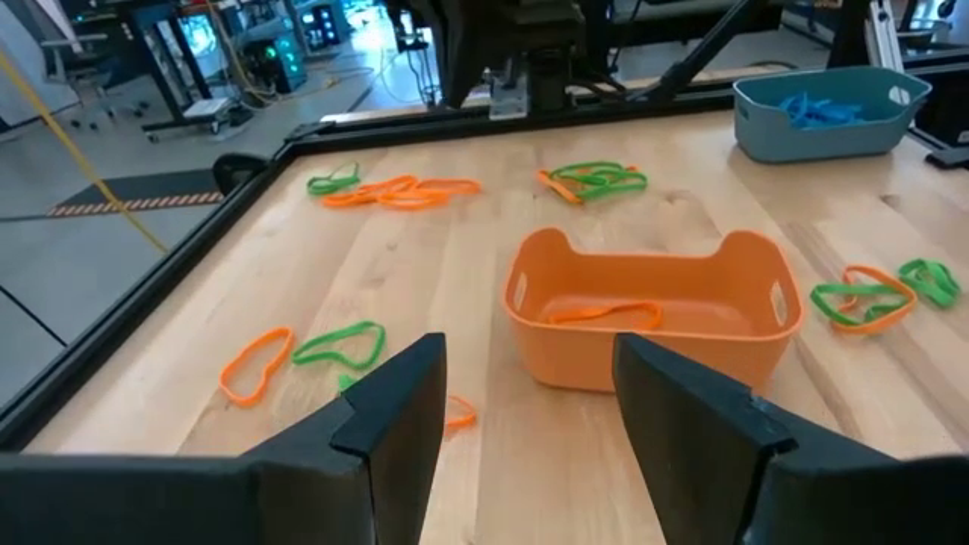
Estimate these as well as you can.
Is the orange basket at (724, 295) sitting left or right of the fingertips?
Right.

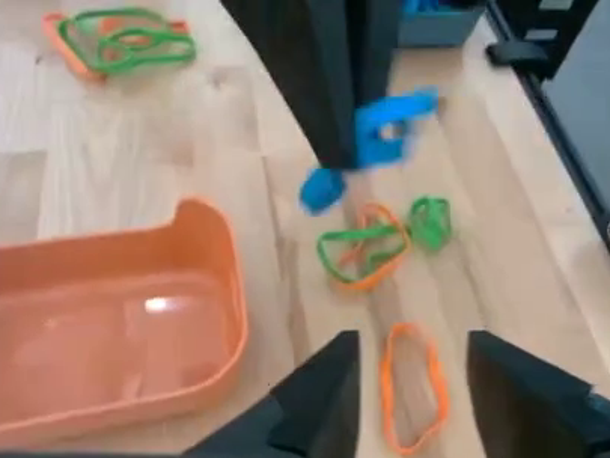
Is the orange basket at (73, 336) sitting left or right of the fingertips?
Left.

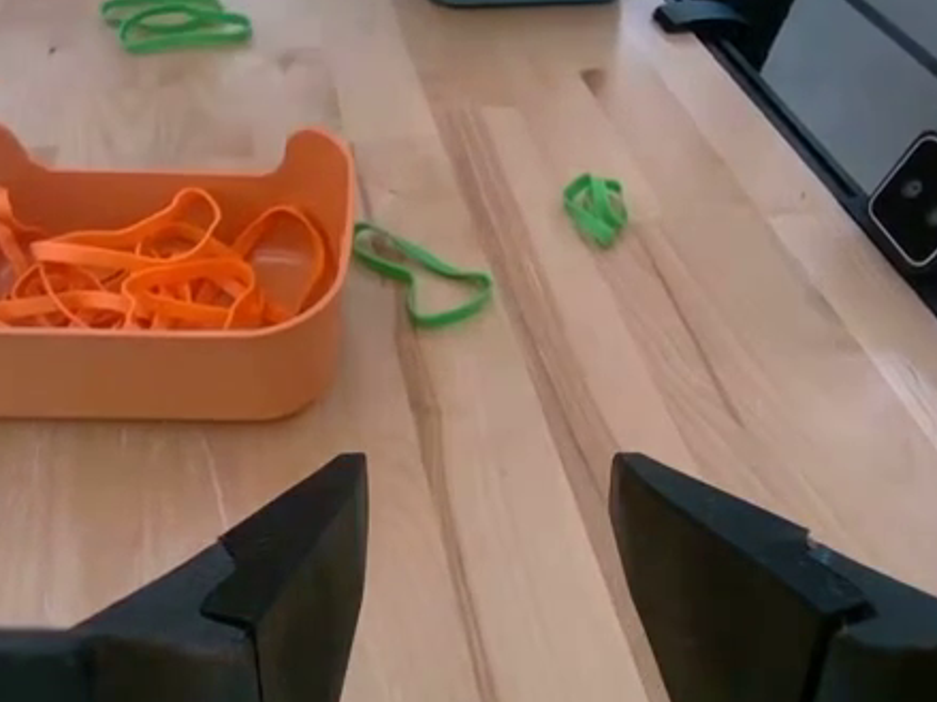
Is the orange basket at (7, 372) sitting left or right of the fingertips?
Left.

